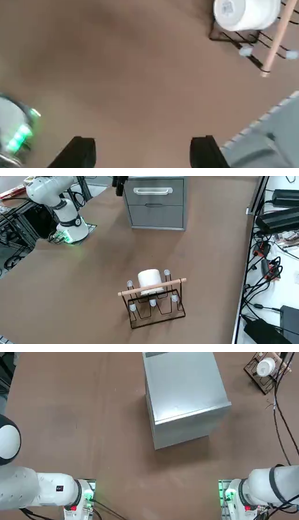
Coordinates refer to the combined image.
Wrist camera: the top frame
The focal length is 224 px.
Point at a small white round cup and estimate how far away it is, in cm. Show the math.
Location: (247, 6)
Opposite edges: (213, 6), (280, 6)
Size in pixels = 280 - 213 = 67 px
Actual size ~ 12.1 cm
Distance from the camera = focal length * actual size / size in pixels = 224 * 12.1 / 67 = 40.5 cm
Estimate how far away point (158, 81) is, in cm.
63.2
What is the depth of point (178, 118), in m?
0.710
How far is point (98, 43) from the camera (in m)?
0.558
